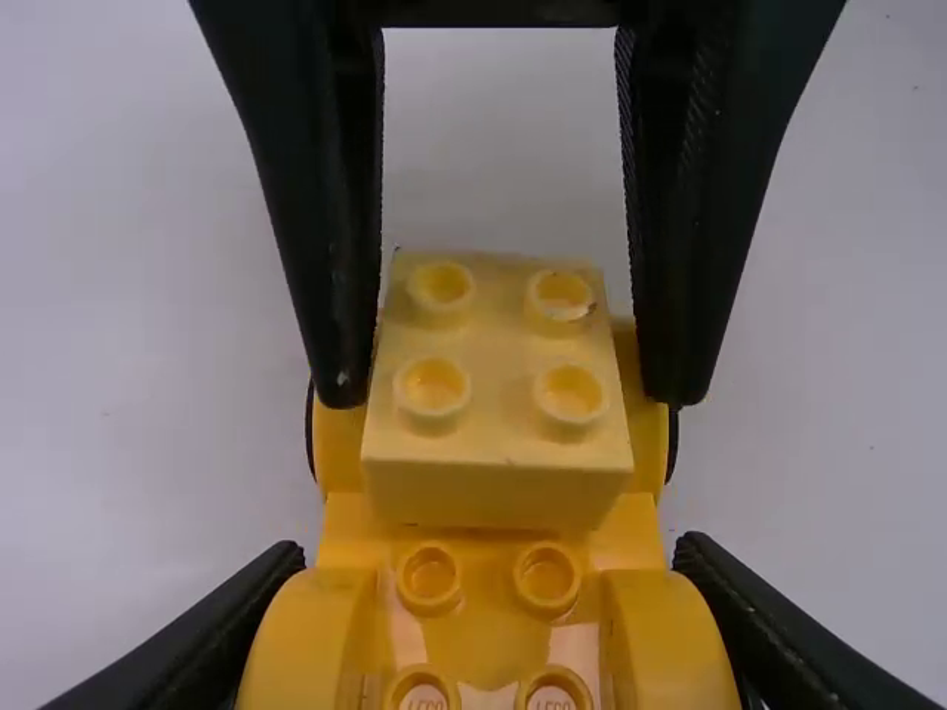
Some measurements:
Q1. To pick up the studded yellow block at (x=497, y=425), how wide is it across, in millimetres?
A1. 32

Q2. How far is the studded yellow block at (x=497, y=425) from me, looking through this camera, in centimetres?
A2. 7.3

